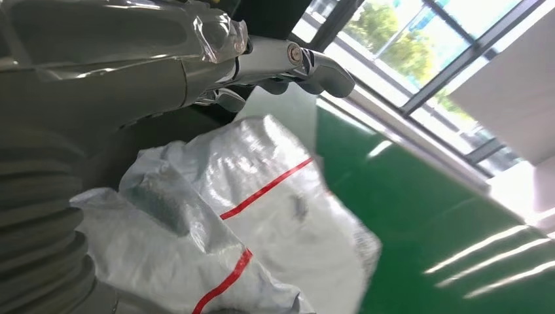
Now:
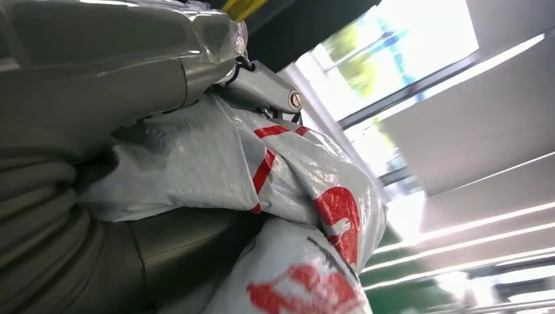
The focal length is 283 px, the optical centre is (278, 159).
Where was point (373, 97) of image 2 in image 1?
[432, 72]
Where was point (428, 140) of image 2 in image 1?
[516, 100]
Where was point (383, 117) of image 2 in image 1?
[449, 91]
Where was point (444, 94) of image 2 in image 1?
[521, 40]
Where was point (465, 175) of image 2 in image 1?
out of view
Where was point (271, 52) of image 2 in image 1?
[276, 5]
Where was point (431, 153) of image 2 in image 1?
[525, 113]
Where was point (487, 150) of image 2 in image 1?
out of view
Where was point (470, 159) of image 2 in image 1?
out of view
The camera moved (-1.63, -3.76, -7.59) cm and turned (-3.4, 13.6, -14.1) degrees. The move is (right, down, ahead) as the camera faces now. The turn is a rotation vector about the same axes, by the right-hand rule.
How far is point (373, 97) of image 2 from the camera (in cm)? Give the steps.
In image 1: (432, 72)
Lens distortion: small
Without the rotation = (432, 72) rotated by (3.4, -13.6, 14.1) degrees = (372, 92)
Disparity in y = 92 - 97 = -5 px, too small to triangulate
Depth by eye ≈ 308.8 cm
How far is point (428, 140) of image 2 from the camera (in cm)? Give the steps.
In image 1: (516, 100)
Lens distortion: small
Without the rotation = (516, 100) rotated by (3.4, -13.6, 14.1) degrees = (428, 137)
Disparity in y = 137 - 140 = -3 px, too small to triangulate
Depth by eye ≈ 308.8 cm
